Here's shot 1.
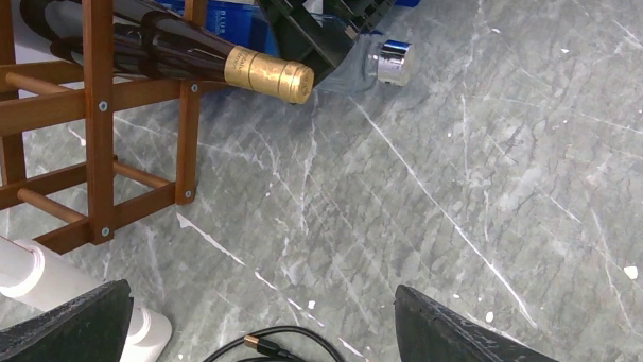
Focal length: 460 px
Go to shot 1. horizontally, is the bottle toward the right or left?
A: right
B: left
B
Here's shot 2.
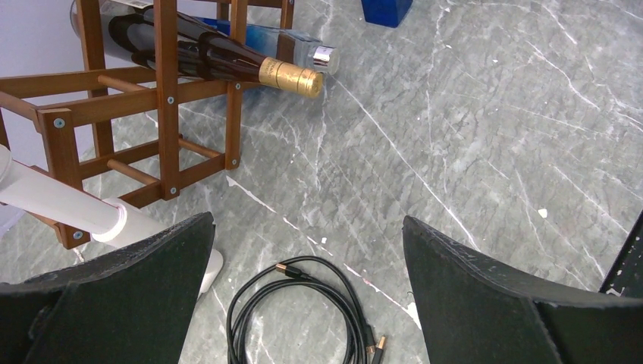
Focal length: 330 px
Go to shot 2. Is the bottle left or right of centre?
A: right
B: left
B
